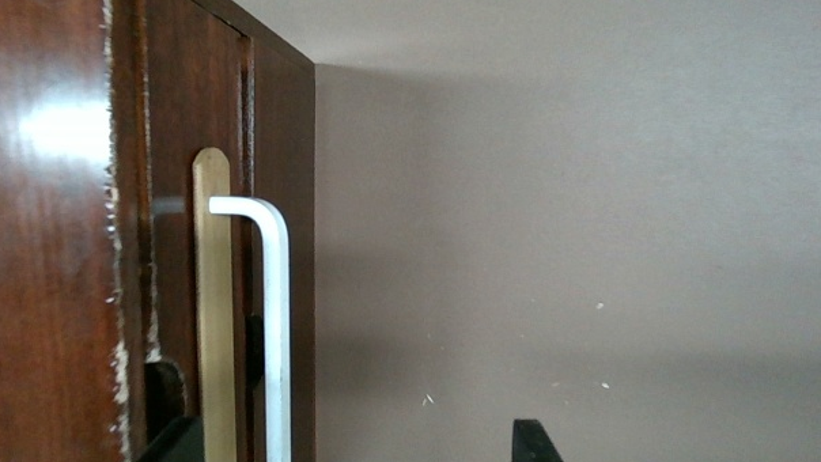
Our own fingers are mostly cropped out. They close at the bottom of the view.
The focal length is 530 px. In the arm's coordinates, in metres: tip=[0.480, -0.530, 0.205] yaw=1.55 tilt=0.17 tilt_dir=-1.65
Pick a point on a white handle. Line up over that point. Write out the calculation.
White handle: at (271, 366)
Going straight down, the gripper lands at: (427, 311)
Offset right in the image ≈ -0.050 m
Offset up in the image ≈ 0.007 m (measured in the arm's xy plane; from this camera angle, the point appears below the landing spot)
Image right, in the arm's axes = (cos(yaw), sin(yaw)) = (cos(1.55), sin(1.55)) = (0.021, 1.000)
Image up, in the arm's axes = (-sin(yaw), cos(yaw)) = (-1.000, 0.021)
Move = offset right × image right + offset up × image up = -0.050 × (0.021, 1.000) + 0.007 × (-1.000, 0.021) = (-0.008, -0.050) m
Goal = tip + move = (0.480, -0.530) + (-0.008, -0.050) = (0.472, -0.580) m
Length of the move = √((-0.008)² + (-0.050)²) = 0.051 m
Lined up already (within 0.02 m)? 0.051 ≥ 0.02, so no
